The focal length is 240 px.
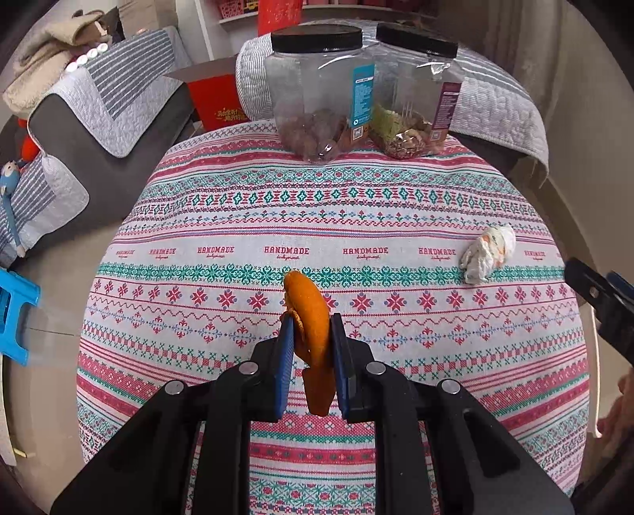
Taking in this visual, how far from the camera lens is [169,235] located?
0.242 m

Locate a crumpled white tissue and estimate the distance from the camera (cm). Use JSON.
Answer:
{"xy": [489, 254], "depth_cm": 17.7}

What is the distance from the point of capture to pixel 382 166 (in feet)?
0.860

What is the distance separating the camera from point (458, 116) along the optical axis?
290 mm

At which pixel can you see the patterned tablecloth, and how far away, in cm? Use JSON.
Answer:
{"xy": [238, 222], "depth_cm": 23.6}

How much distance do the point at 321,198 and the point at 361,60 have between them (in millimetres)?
155

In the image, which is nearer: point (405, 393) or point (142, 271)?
point (405, 393)

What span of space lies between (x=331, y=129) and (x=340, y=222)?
0.110 metres

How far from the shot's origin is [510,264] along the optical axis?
0.642ft

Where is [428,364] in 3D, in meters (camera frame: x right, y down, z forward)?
(0.092, 0.081, 0.166)

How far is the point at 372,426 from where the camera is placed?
0.484 ft

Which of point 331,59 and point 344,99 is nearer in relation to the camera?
point 331,59

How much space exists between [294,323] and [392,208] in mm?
172

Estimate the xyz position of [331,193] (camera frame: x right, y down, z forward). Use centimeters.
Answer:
(2.0, -7.2, 24.9)

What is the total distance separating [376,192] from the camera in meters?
0.243

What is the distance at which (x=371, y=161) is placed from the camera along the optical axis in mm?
268

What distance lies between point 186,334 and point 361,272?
0.163 metres

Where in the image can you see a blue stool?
[16, 313]

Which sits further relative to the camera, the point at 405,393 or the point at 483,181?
the point at 483,181

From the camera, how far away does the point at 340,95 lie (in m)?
0.204

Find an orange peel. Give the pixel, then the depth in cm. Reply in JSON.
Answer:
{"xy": [311, 317], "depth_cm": 10.8}
